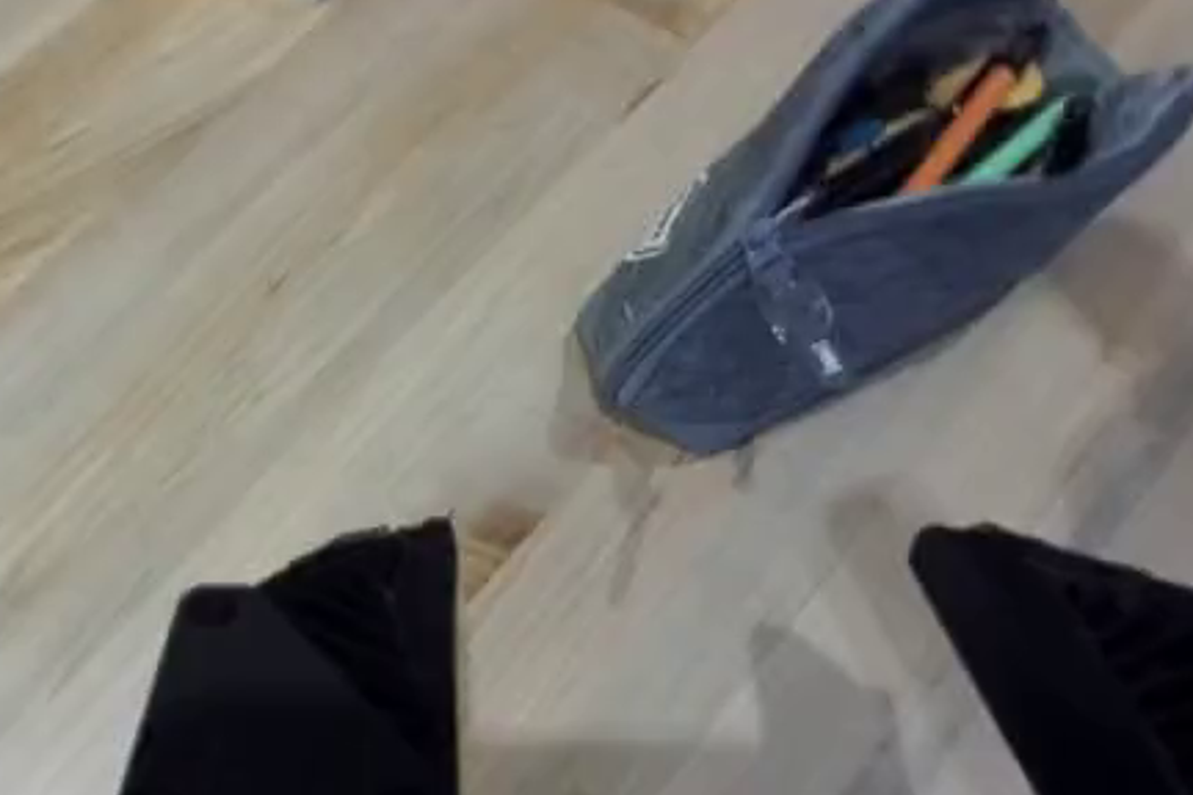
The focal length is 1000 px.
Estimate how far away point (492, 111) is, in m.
0.43
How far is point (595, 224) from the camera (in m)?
0.41
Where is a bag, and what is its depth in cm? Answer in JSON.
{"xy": [860, 236], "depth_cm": 30.8}
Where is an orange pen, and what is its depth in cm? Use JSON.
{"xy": [965, 131], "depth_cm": 36.9}
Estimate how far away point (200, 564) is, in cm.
37.1
